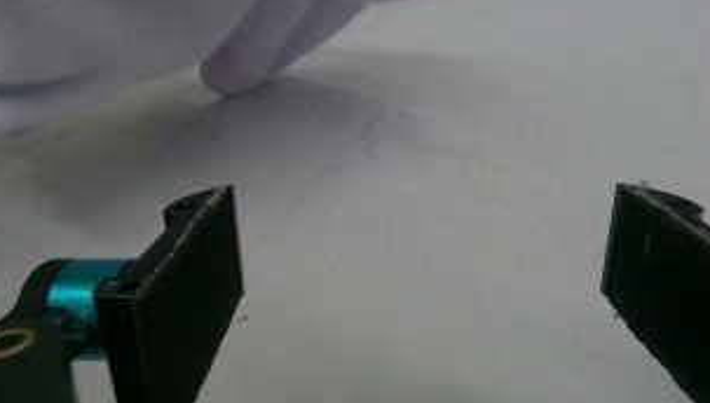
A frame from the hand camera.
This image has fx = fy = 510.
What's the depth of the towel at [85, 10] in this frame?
0.189 m or so.
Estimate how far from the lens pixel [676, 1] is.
Approximately 0.275 m.
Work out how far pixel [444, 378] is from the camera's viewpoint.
Around 0.145 m.
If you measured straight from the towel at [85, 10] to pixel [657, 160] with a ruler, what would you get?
Best guess: 0.221 m.
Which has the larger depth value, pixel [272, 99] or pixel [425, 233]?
Pixel [272, 99] sits farther back.
